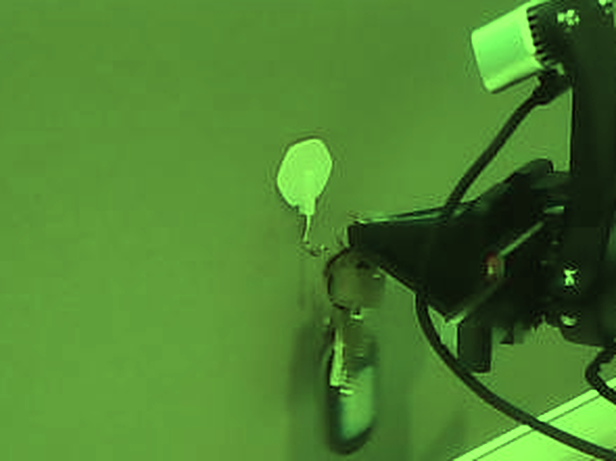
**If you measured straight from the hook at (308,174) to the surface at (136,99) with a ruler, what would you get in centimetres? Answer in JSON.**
{"answer_cm": 10.1}

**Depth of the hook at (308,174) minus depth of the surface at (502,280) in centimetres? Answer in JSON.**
{"answer_cm": 10.3}

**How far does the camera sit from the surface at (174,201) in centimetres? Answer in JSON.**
{"answer_cm": 38.9}

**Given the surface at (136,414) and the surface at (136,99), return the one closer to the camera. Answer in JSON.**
{"answer": "surface at (136,99)"}

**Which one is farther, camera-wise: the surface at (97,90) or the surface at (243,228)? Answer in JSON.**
{"answer": "surface at (243,228)"}

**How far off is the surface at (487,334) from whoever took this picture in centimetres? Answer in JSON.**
{"answer_cm": 31.8}

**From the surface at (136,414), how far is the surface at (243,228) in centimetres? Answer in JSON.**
{"answer_cm": 9.6}

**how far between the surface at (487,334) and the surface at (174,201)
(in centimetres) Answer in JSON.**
{"answer_cm": 14.3}

